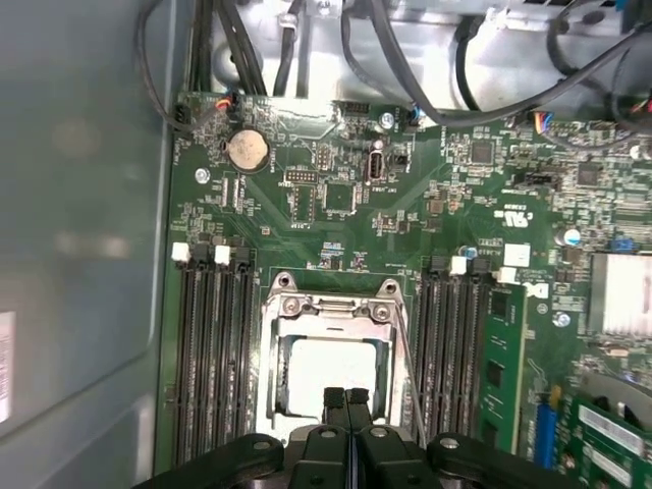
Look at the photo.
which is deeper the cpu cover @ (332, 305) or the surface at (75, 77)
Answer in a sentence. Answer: The cpu cover @ (332, 305) is deeper.
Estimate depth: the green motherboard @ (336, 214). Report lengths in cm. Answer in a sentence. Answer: The camera is 21.2 centimetres from the green motherboard @ (336, 214).
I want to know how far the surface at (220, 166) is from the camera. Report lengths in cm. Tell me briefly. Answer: Approximately 21.1 centimetres.
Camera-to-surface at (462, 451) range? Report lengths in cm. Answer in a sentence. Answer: Its depth is about 10.3 centimetres.
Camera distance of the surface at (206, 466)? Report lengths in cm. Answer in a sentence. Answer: Its depth is about 9.5 centimetres.
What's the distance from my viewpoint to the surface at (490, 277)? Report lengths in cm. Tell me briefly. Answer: Around 20.4 centimetres.
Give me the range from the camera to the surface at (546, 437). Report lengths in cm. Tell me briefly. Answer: 20.5 centimetres, roughly.
